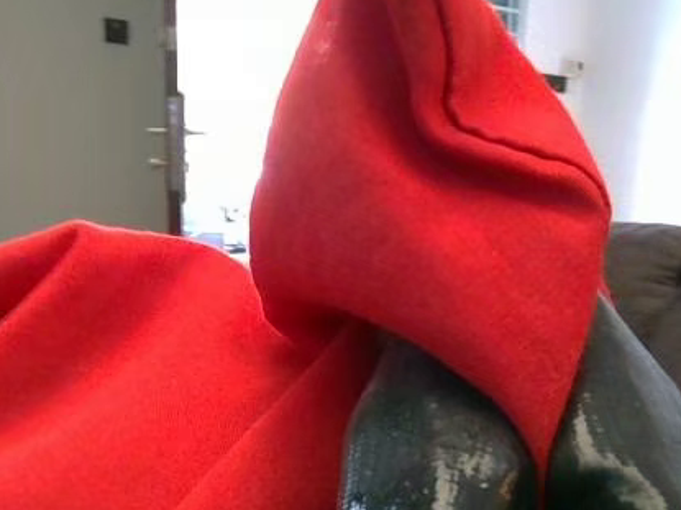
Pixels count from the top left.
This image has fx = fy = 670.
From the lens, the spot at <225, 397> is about 10 cm away.
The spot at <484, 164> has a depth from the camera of 6 cm.
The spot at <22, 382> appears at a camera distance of 11 cm.
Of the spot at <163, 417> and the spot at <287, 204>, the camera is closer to the spot at <287, 204>.
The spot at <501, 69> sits 6 cm from the camera.
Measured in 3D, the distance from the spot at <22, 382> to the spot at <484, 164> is 9 cm.
